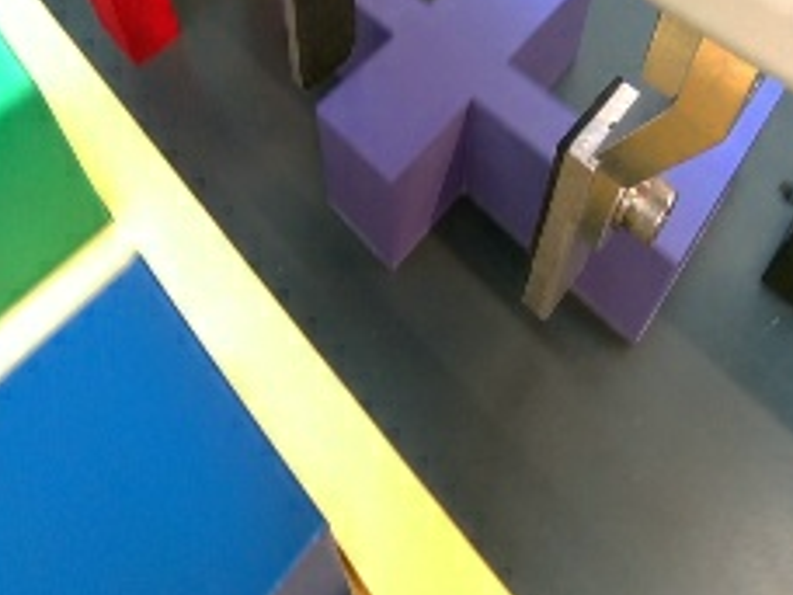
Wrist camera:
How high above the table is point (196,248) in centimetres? Roughly 5.4 cm
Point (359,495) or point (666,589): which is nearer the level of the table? Point (666,589)
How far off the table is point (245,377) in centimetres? Roughly 5.4 cm
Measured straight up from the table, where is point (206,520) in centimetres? Roughly 8.1 cm
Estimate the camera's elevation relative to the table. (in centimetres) Roughly 13.7 cm
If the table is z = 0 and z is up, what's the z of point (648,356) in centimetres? Roughly 0.0 cm
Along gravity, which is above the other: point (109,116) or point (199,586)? Point (199,586)
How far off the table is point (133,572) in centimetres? Roughly 8.1 cm
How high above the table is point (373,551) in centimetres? Roughly 5.4 cm
